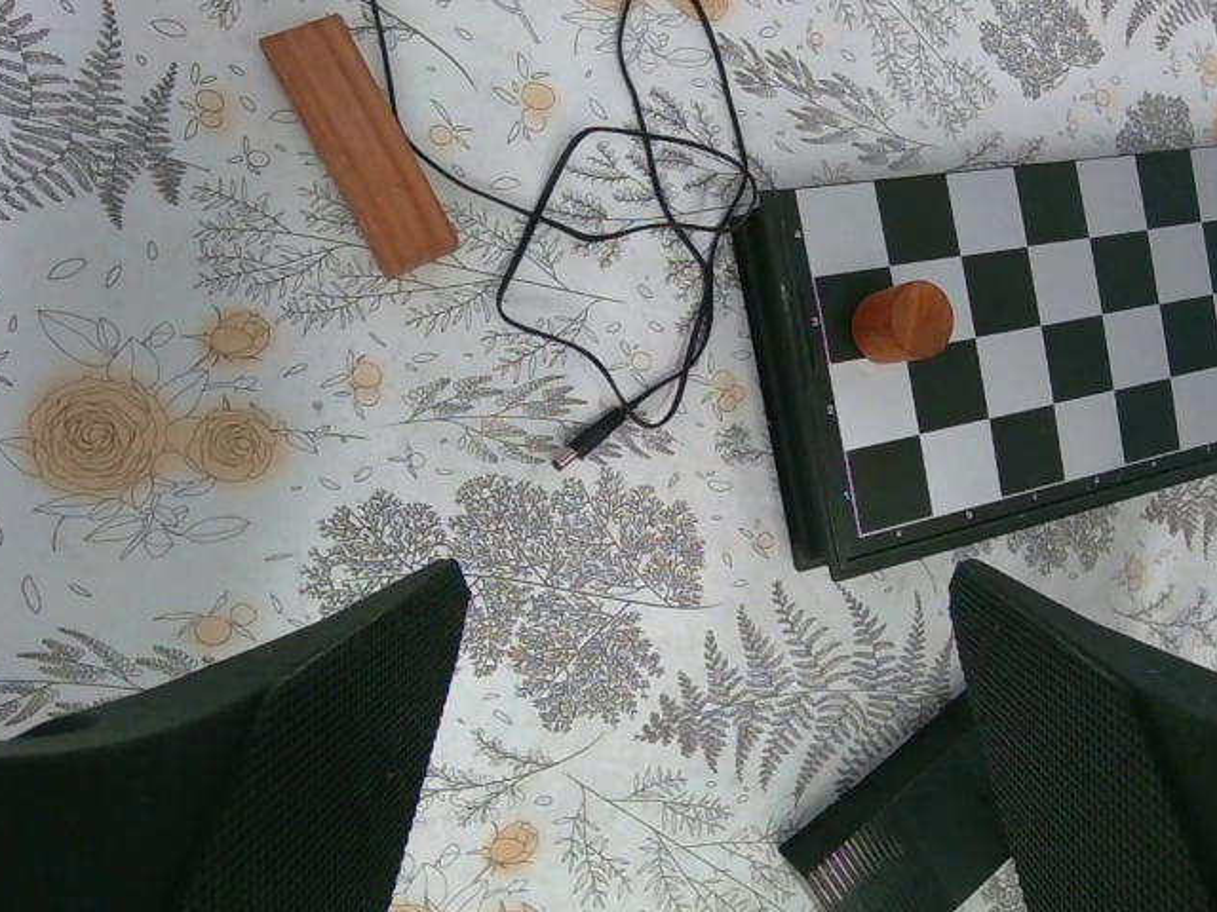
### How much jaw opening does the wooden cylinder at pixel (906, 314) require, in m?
About 0.037 m.

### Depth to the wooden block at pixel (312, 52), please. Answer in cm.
About 28.7 cm.

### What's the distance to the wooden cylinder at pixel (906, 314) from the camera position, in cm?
About 30.5 cm.

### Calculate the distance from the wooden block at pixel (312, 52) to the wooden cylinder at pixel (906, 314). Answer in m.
About 0.233 m.

